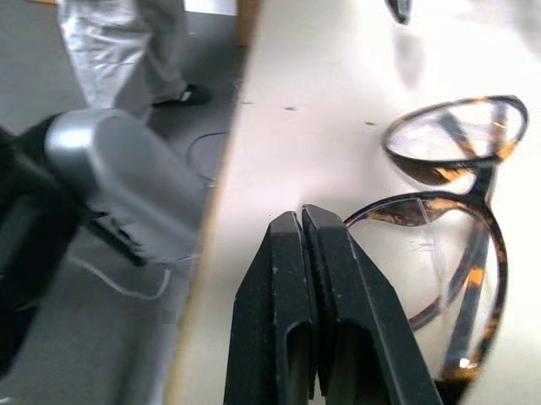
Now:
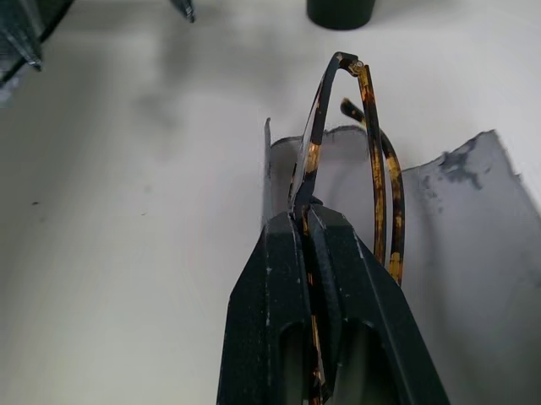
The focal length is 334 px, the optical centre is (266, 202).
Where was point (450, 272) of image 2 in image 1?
out of view
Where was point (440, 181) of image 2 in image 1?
out of view
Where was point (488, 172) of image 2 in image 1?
out of view
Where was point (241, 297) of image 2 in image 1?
on the gripper
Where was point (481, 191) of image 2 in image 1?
out of view
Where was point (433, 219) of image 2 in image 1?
out of view
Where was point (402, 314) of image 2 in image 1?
on the gripper
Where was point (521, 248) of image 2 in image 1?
out of view
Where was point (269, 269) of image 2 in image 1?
on the gripper
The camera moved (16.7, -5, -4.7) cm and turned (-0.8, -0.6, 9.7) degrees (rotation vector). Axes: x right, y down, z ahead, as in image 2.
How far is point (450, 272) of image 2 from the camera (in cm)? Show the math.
Match in image 1: out of view, so can't triangulate
Depth ~ 15.7 cm
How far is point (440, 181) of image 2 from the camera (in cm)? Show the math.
Match in image 1: out of view, so can't triangulate
Depth ~ 17.6 cm
